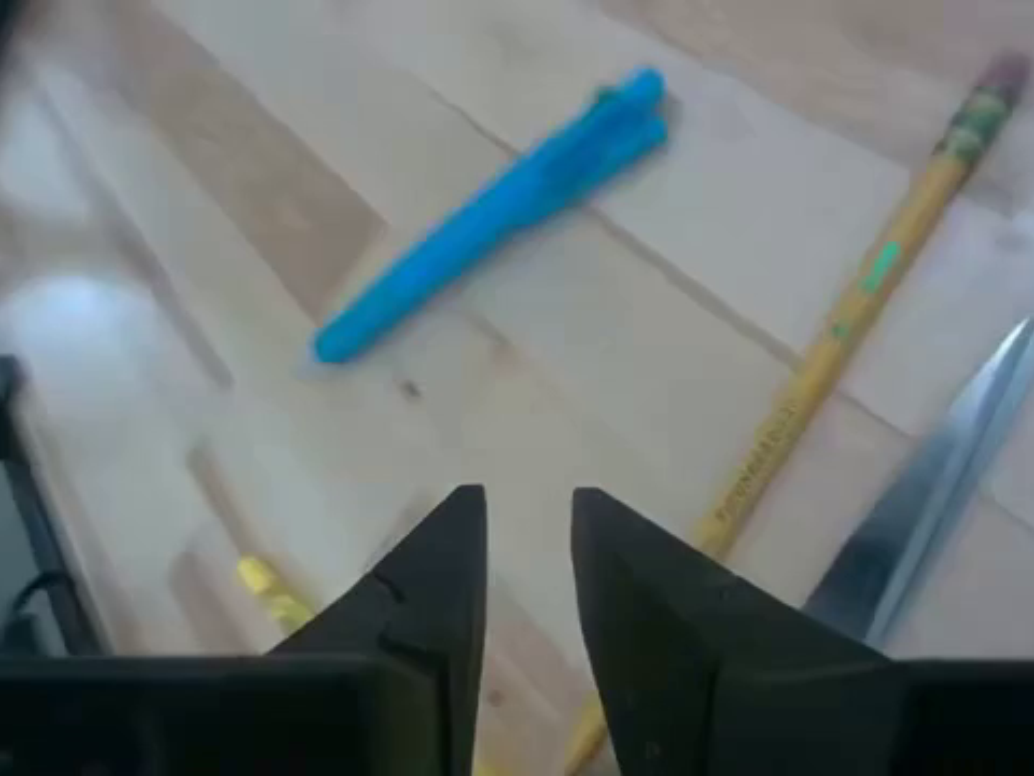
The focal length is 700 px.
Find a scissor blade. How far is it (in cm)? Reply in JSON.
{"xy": [856, 602], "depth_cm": 14.7}
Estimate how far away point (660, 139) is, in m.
0.183
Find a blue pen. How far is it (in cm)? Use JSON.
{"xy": [617, 132], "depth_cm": 18.5}
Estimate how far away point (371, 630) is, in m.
0.063
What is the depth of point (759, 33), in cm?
17.3
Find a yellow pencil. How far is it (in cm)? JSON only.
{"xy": [989, 104], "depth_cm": 14.3}
